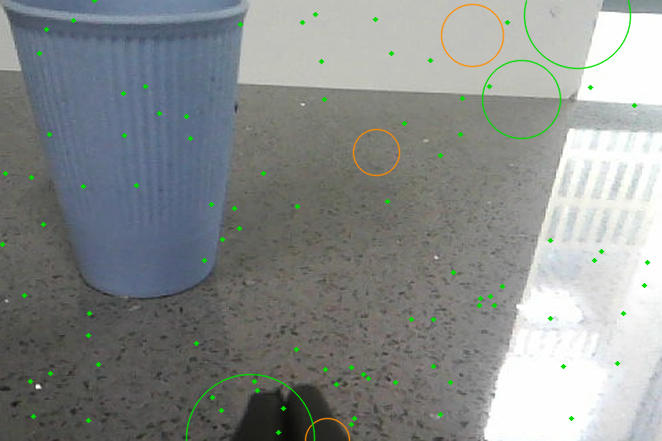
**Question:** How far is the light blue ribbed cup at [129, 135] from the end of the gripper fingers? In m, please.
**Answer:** 0.133 meters

